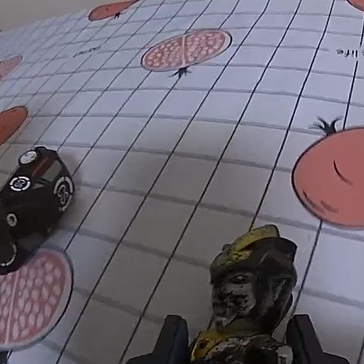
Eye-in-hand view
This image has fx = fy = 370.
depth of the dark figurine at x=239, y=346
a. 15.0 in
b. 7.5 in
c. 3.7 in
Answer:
c. 3.7 in
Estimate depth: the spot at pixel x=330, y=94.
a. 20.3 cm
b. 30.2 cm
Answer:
a. 20.3 cm
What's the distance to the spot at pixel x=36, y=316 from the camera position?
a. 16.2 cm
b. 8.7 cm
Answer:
a. 16.2 cm
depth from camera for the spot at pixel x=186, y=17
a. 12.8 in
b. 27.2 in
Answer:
a. 12.8 in
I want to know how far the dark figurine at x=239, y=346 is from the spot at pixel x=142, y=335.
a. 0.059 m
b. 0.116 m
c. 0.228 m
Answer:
a. 0.059 m
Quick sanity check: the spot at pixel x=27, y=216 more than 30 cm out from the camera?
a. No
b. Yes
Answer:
a. No
